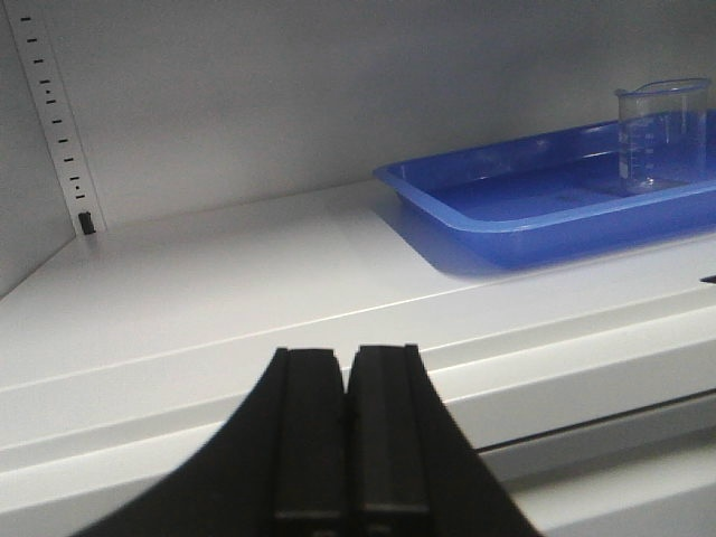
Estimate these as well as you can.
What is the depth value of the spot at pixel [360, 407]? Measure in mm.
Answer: About 91 millimetres.
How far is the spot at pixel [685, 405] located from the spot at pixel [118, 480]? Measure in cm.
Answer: Best guess: 22.6 centimetres.
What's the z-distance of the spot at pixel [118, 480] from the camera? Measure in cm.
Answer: 19.9 centimetres from the camera.
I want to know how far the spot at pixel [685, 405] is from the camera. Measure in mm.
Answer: Maybe 231 millimetres.
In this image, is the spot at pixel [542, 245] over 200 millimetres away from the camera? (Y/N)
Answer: Y.
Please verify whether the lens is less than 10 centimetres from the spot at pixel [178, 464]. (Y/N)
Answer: N.
